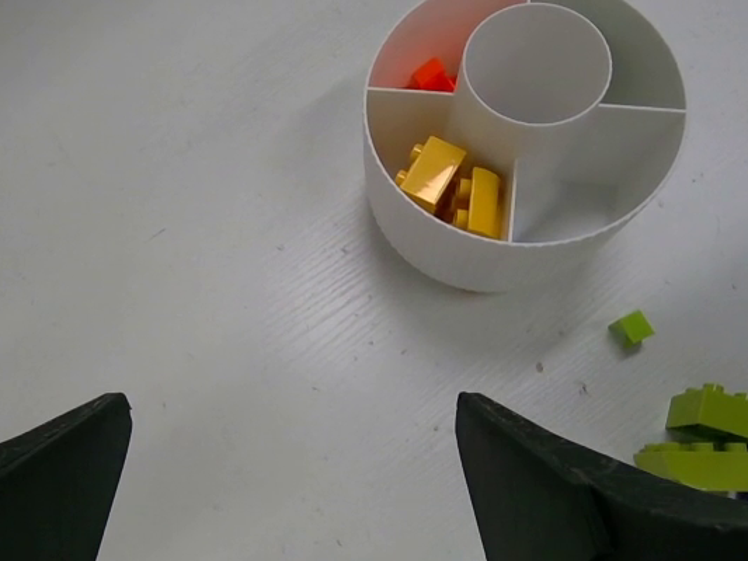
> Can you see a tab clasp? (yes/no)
no
> State the lateral offset of the white dish seen at <475, 258> with respect to the gripper tips. (Use 'null' if it's out of view.)
The arm's lateral step to align the jaws with the white dish seen at <475, 258> is 0.09m to the right.
> From the jaws, how far left or right is the orange brick seen at <431, 73>? (Use 'null' if it's out of view.)
Compared with the fingertips, the orange brick seen at <431, 73> sits off to the side by 0.08m to the right.
